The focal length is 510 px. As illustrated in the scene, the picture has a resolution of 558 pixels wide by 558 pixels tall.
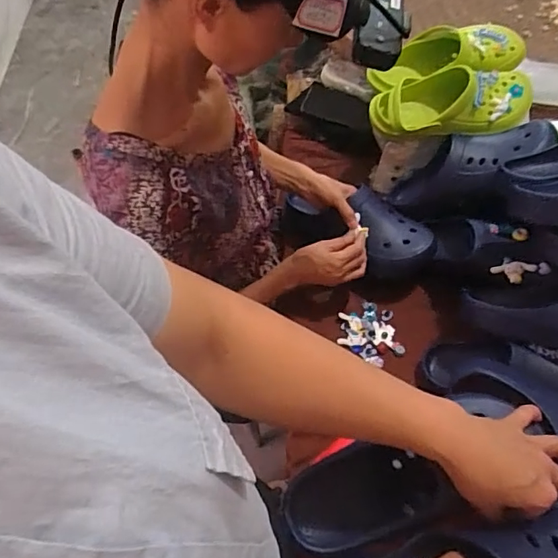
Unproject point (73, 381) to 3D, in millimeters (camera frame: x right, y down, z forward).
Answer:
(-80, 40, 198)

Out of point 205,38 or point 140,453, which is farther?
point 205,38

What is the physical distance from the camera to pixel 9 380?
0.18 m

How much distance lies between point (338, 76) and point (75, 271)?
3.312 ft

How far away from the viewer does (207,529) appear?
0.743ft

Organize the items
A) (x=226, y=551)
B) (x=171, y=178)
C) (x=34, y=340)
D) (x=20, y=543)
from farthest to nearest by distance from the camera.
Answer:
(x=171, y=178) → (x=226, y=551) → (x=34, y=340) → (x=20, y=543)

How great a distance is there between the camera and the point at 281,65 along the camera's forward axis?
6.378 feet

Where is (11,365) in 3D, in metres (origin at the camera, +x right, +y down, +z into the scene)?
(-0.094, 0.030, 0.179)

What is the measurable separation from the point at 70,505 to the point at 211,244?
1.767 feet

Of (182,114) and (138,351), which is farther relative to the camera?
(182,114)

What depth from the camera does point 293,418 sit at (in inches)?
15.34

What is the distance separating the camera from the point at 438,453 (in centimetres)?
39.1

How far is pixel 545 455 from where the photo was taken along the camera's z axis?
1.417ft

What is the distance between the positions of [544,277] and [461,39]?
1.507 feet

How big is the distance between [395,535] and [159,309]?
12.48 inches

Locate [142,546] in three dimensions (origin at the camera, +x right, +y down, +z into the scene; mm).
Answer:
(-51, 100, 190)

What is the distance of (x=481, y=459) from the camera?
386mm

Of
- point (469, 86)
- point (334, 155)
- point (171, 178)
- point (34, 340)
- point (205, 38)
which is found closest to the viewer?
point (34, 340)

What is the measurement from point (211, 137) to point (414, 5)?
84.5cm

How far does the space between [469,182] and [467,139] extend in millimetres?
85

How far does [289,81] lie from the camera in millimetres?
1151

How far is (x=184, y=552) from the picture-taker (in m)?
0.21

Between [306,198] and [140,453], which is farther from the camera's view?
[306,198]
